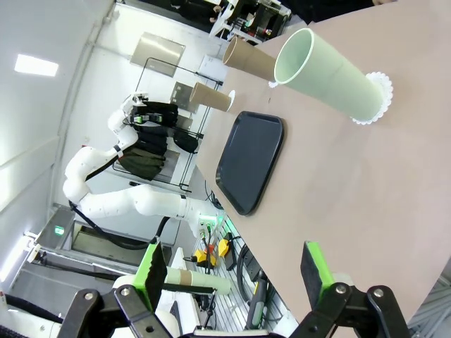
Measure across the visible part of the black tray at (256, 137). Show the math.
Physical size ≈ 26.2 cm
Opposite edges: (231, 202), (265, 115)
Apparent size = √((265 − 231)² + (202 − 115)²) = 93 px
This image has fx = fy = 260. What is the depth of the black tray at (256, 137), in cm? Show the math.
Depth = focal length × physical size / apparent size = 260 × 26.2 / 93 = 73.2 cm
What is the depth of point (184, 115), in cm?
430.4
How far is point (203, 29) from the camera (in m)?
4.05
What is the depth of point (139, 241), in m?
4.55
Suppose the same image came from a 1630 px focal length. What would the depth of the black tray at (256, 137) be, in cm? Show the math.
Depth = focal length × physical size / apparent size = 1630 × 26.2 / 93 = 459.2 cm
